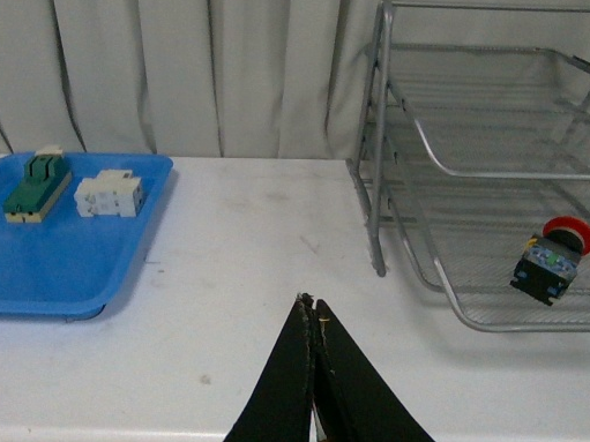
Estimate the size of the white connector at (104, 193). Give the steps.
Real span ≈ 8.4 cm
Edges: (75, 193), (142, 193)
Apparent span = 142 − 75 = 67 px
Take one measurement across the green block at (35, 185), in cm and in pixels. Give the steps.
Real span ≈ 5.8 cm
Edges: (23, 177), (57, 201)
Apparent span = √((57 − 23)² + (201 − 177)²) = 42 px
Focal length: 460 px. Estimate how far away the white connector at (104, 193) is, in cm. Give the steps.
Distance from the camera = focal length × real span / apparent span = 460 × 8.4 / 67 = 57.7 cm
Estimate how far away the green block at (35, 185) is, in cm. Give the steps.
Distance from the camera = focal length × real span / apparent span = 460 × 5.8 / 42 = 63.5 cm
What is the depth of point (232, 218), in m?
0.606
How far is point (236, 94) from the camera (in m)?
0.683
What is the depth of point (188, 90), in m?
0.675
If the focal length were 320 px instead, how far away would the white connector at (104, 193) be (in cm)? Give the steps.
Distance from the camera = focal length × real span / apparent span = 320 × 8.4 / 67 = 40.1 cm
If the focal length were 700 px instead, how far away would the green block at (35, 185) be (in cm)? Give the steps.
Distance from the camera = focal length × real span / apparent span = 700 × 5.8 / 42 = 96.7 cm
